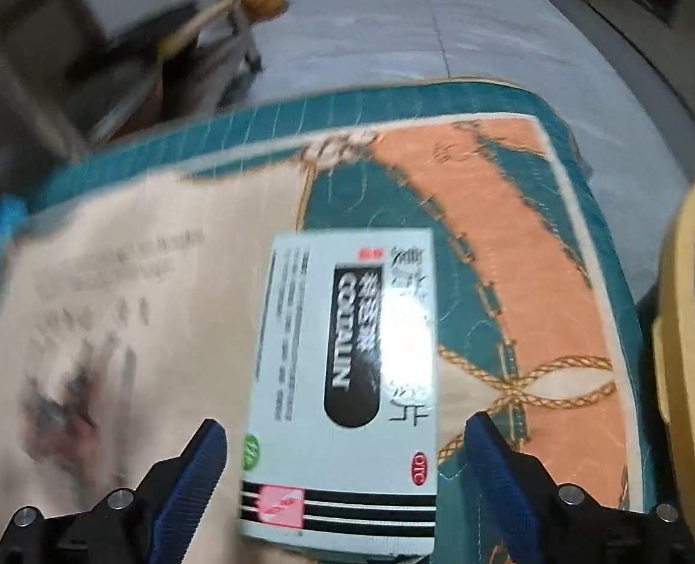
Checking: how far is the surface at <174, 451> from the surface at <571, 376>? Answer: roughly 17 centimetres
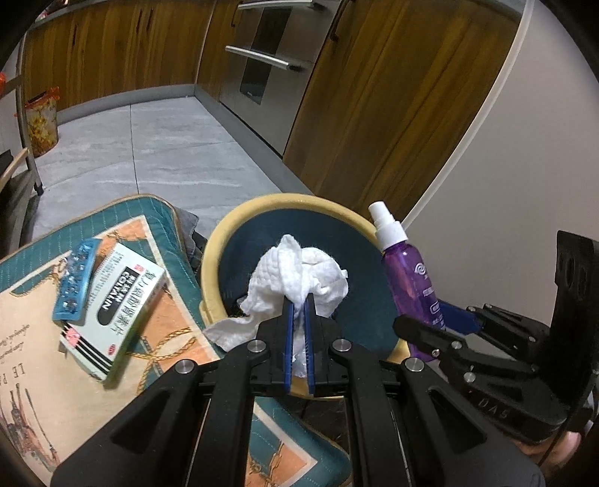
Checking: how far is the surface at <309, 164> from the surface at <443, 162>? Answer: roughly 36 centimetres
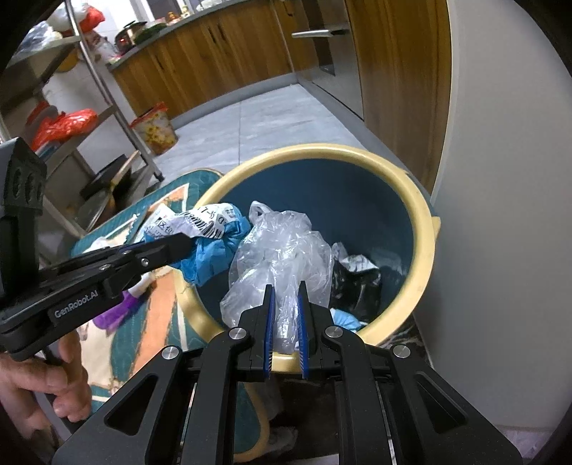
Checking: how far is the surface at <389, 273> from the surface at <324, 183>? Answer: roughly 15 centimetres
